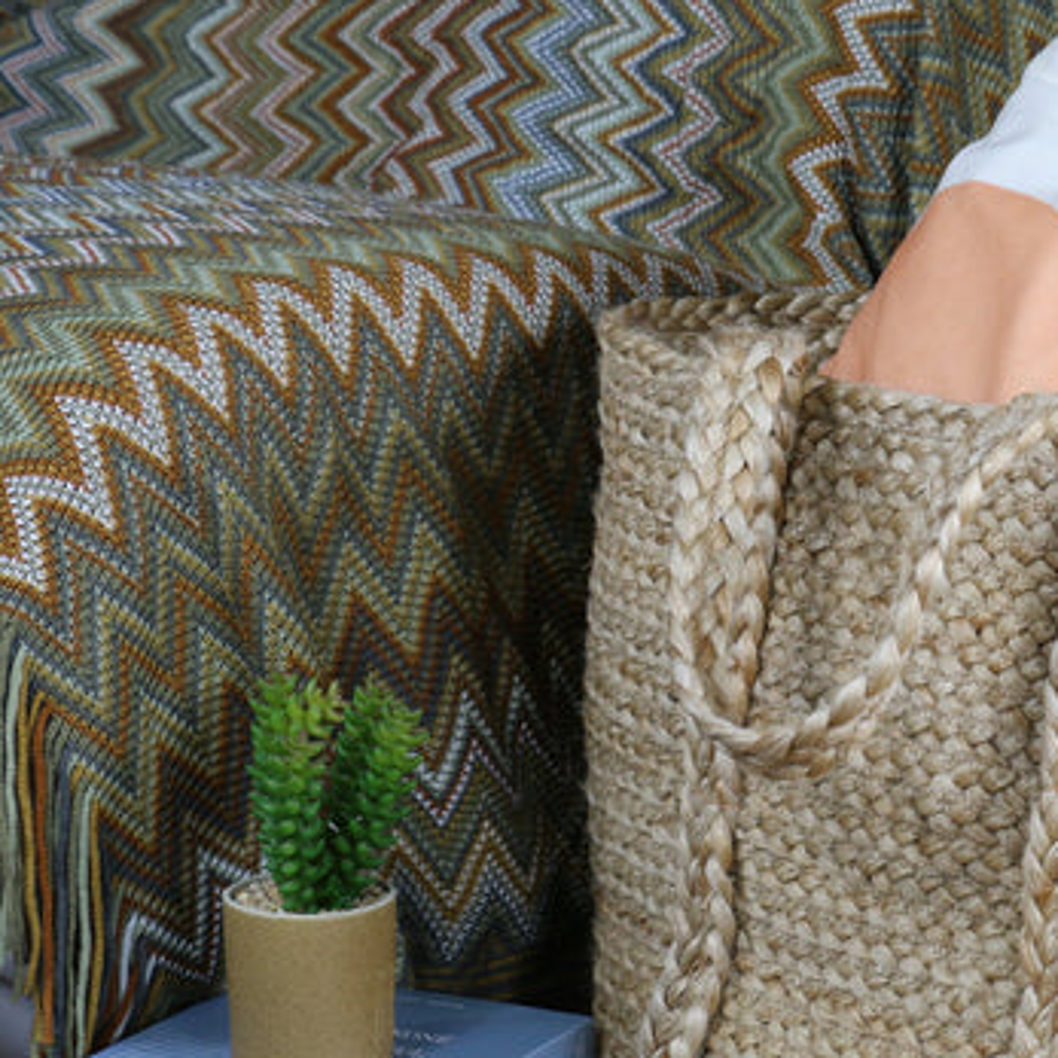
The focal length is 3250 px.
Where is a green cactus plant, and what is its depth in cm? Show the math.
Location: (327, 788)
Endpoints: (321, 910), (333, 684)
Apparent size = √((333 − 321)² + (910 − 684)²) = 226 px
Physical size ≈ 8.9 cm
Distance from the camera = focal length × physical size ÷ apparent size = 3250 × 8.9 ÷ 226 = 128.0 cm
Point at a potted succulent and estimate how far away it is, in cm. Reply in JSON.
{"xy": [318, 882], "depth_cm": 128.8}
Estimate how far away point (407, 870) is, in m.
1.43
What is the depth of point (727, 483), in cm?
123.1
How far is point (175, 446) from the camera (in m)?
1.33
